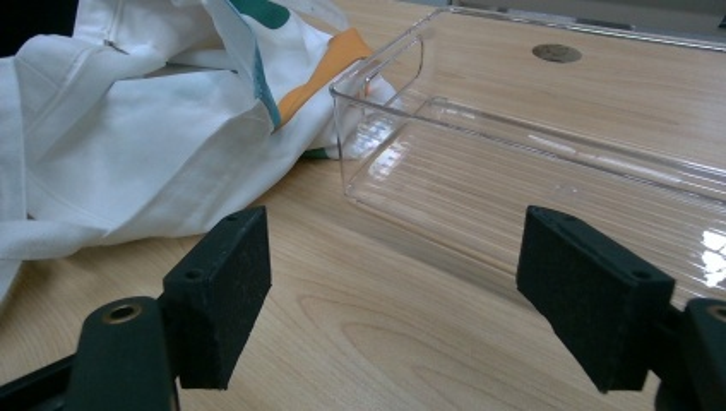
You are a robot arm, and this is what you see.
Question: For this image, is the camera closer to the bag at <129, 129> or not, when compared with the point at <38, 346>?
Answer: no

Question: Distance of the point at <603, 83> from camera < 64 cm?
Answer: yes

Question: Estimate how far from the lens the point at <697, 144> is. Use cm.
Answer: 27.4

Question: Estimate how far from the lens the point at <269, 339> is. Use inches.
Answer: 7.1

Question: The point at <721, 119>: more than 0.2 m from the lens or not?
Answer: yes

